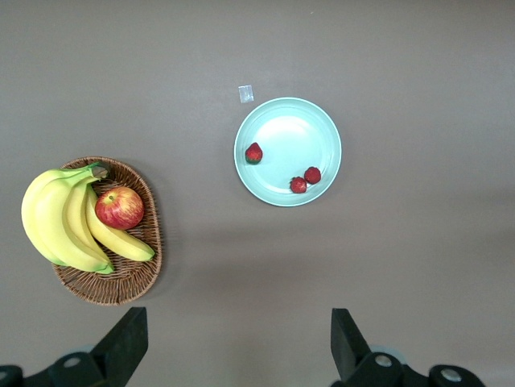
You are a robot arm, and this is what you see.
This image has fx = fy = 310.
If the left arm grips the red apple across its width and the right arm grips the pale mint plate at (295, 133) the same way, which arm's gripper is open narrower, right arm or left arm?
A) left arm
B) right arm
A

In which direction, right or left, would the red apple travel across the frame if it were brought toward the middle?
A) right
B) left
A

Working left-to-right across the frame, which of the red strawberry at (253, 153) and the red apple gets handled last, the red apple or the red strawberry at (253, 153)?
A) the red apple
B) the red strawberry
B

If a camera's view just spans the pale mint plate at (295, 133), would the red apple at that same distance fit inside it too?
A) no
B) yes
B

